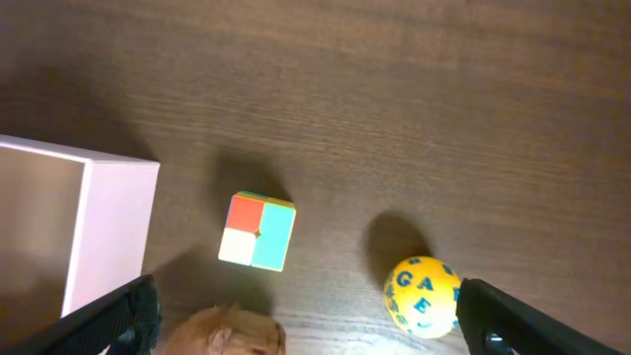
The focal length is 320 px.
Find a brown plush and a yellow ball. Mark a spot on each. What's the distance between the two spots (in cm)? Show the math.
Brown plush: pixel (224, 330), depth ~ 23.5 cm
Yellow ball: pixel (421, 290), depth ~ 25.1 cm
Gap in the image plane ~ 15.3 cm
Depth gap = 25.1 - 23.5 = 1.6 cm
Straight-line distance = sqrt(gap in the image plane**2 + depth gap**2) = sqrt(15.3**2 + 1.6**2) = 15.4 cm
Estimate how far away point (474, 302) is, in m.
0.088
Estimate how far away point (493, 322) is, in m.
0.079
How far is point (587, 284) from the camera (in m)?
0.331
